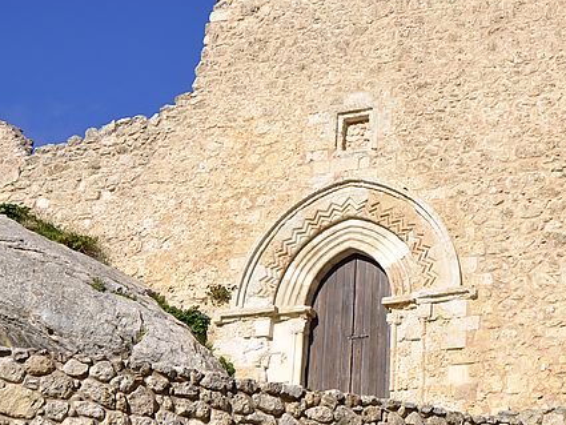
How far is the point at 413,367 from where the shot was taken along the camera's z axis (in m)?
12.9

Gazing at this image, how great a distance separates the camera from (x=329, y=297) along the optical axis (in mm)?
14150

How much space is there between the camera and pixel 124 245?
15407mm

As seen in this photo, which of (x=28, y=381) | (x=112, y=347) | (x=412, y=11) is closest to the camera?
(x=28, y=381)

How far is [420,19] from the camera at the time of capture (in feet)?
48.3

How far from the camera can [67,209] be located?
16.1 meters

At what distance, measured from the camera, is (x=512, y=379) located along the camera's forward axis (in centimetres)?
1224

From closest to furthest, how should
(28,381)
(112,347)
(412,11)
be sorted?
(28,381)
(112,347)
(412,11)

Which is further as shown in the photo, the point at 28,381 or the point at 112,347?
the point at 112,347

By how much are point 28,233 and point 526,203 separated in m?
5.78

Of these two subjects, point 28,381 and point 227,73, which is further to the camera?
point 227,73

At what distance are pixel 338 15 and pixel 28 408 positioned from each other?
902cm

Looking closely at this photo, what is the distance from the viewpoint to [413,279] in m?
13.4

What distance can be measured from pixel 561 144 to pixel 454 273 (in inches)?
75.3

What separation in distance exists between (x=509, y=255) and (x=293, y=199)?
2.97 metres

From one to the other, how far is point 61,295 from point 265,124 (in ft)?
13.3

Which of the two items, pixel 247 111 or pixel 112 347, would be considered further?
pixel 247 111

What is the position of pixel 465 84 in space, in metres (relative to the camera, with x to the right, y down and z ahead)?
(2.19, -1.54, 14.06)

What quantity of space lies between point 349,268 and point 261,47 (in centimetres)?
344

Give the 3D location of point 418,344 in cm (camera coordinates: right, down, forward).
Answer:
(150, 146, 1297)

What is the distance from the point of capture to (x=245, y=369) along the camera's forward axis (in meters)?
13.9

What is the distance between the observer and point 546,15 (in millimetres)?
13921

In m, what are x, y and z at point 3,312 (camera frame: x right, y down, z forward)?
(-2.55, 0.92, 11.12)
